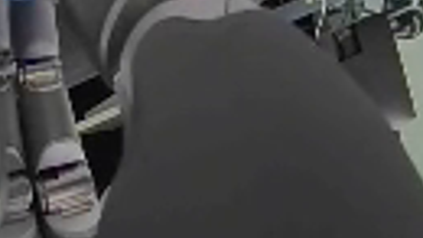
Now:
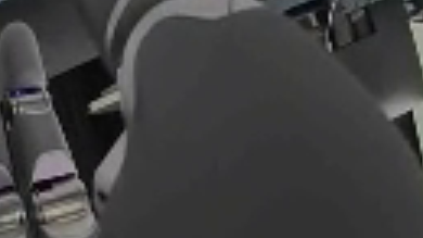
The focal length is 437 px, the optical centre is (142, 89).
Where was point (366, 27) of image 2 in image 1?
[351, 46]
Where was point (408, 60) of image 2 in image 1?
[394, 77]
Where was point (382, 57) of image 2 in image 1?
[369, 74]
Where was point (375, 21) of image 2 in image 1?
[361, 40]
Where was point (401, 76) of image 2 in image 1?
[389, 92]
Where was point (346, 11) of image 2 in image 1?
[332, 30]
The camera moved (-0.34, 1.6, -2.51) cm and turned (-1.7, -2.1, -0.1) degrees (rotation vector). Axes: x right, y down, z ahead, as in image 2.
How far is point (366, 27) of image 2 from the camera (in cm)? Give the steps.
Match in image 1: (351, 46)
Lens distortion: too large to triangulate
Depth by eye: about 143.7 cm
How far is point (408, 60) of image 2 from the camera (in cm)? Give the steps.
Match in image 1: (394, 77)
Lens distortion: too large to triangulate
Depth by eye: about 139.1 cm
